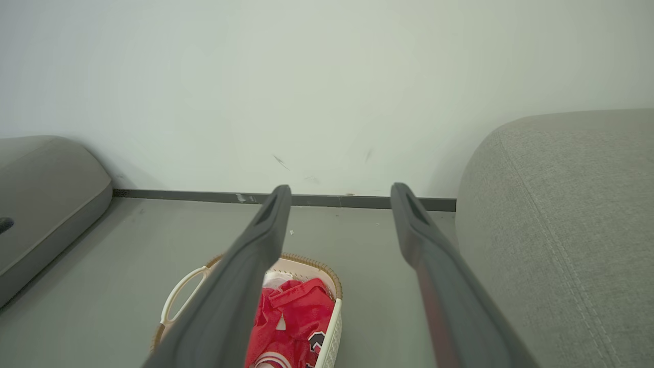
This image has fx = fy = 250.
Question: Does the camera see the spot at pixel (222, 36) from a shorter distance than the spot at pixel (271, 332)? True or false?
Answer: false

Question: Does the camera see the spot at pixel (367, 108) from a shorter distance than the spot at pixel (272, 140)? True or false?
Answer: true

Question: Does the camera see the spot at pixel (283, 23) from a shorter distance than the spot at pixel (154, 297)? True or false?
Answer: true

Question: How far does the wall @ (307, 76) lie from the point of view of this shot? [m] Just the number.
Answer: 0.523

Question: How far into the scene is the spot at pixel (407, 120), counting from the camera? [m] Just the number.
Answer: 0.529

